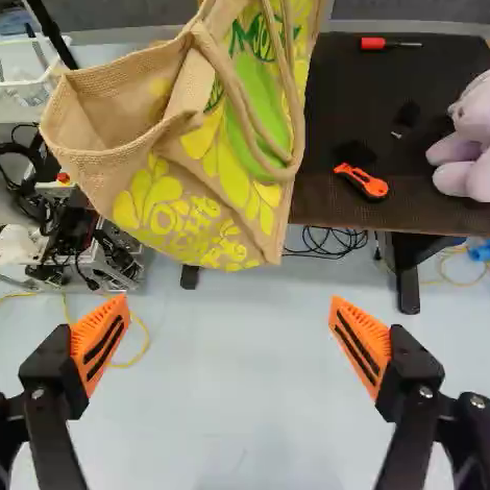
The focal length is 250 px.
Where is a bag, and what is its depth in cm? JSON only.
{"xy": [190, 156], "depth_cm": 26.3}
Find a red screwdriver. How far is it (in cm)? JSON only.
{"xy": [389, 43], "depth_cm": 65.1}
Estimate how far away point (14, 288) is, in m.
1.207
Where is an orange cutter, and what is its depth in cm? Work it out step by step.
Location: (362, 180)
Endpoints: (334, 168), (387, 195)
Apparent span = sqrt((387 - 334)^2 + (195 - 168)^2) = 59 px
Real span: about 10.7 cm
Distance = focal length * real span / apparent span = 250 * 10.7 / 59 = 45.3 cm
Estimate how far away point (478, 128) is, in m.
0.365
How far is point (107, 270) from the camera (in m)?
0.817
